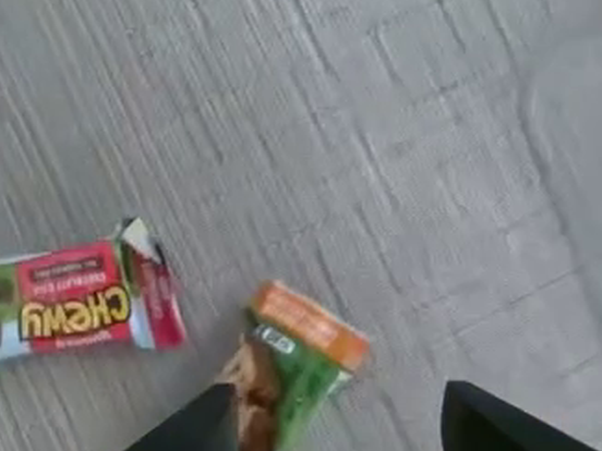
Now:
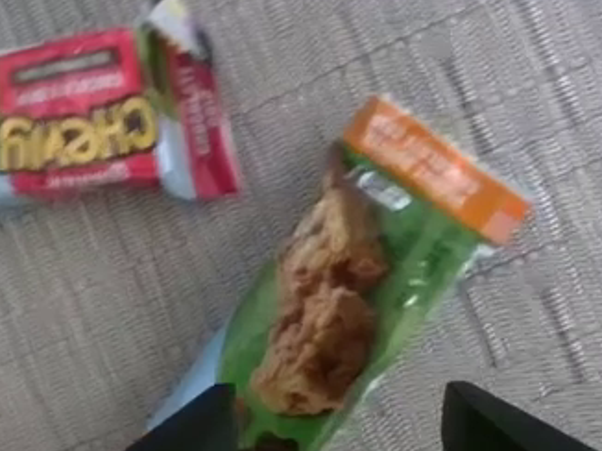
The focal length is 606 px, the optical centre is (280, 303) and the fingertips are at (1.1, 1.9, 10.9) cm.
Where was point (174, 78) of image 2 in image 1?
[140, 273]
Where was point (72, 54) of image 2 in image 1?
[72, 260]
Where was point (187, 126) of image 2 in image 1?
[148, 301]
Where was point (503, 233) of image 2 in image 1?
[354, 363]
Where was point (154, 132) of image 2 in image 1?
[127, 308]
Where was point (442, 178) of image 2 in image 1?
[315, 330]
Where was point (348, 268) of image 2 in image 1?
[258, 394]
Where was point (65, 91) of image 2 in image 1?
[67, 284]
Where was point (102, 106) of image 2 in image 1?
[92, 293]
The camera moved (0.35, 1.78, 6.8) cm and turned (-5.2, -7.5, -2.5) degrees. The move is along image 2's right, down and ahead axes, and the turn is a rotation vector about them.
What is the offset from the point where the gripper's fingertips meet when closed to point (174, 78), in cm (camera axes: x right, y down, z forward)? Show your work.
Match in image 1: (140, 273)
Lens distortion: small
Without the rotation = (140, 273) rotated by (5.2, 7.5, 2.5) degrees = (223, 214)
Parallax in y = 214 - 78 = 136 px
Pixels from centre = 214 - 303 = -89 px
Depth = (focal length · move down - pixels from centre · move ahead) / parallax = (606 · 1.78 - (-89) · 6.8) / 136 = (1078.68 - (-605.2)) / 136 = 1683.88 / 136 = 12.4 cm
Right of the camera = (x - centre x) · depth / focal length = (174 - 280) · 12.4 / 606 = -2.2 cm
Down from the camera = (y - centre y) · depth / focal length = (78 - 303) · 12.4 / 606 = -4.6 cm
Offset = (right, down, depth) - fingertips = (-2.2, -4.6, 12.4) - (1.1, 1.9, 10.9) = (-3.3, -6.5, 1.5) cm
Between the fingers? no
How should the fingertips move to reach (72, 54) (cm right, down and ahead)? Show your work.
Match in image 1: (72, 260)
Lens distortion: small
Without the rotation = (72, 260) rotated by (5.2, 7.5, 2.5) degrees = (159, 199)
Parallax in y = 199 - 54 = 145 px
Pixels from centre = 199 - 303 = -104 px
Depth = (focal length · move down - pixels from centre · move ahead) / parallax = (606 · 1.78 - (-104) · 6.8) / 145 = (1078.68 - (-707.2)) / 145 = 1785.88 / 145 = 12.3 cm
Right of the camera = (x - centre x) · depth / focal length = (72 - 280) · 12.3 / 606 = -4.2 cm
Down from the camera = (y - centre y) · depth / focal length = (54 - 303) · 12.3 / 606 = -5.1 cm
Offset = (right, down, depth) - fingertips = (-4.2, -5.1, 12.3) - (1.1, 1.9, 10.9) = (-5.3, -7.0, 1.4) cm
Between the fingers? no
